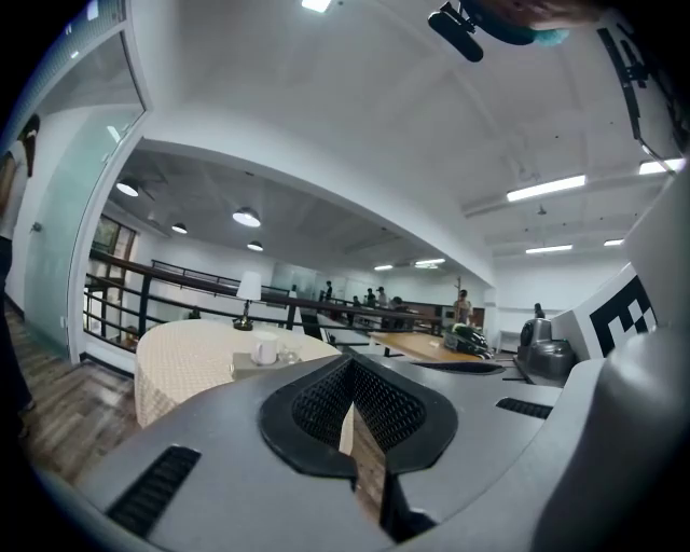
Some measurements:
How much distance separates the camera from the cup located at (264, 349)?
Approx. 43 centimetres.
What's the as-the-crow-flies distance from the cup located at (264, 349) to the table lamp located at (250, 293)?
Approx. 59 centimetres.
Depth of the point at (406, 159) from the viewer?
Approx. 222 centimetres.
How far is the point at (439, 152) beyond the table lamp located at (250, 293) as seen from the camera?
Approx. 117 centimetres.
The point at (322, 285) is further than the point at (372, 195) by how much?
Approx. 485 centimetres.
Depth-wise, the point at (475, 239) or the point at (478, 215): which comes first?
The point at (478, 215).
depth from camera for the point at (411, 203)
Approx. 222 centimetres.
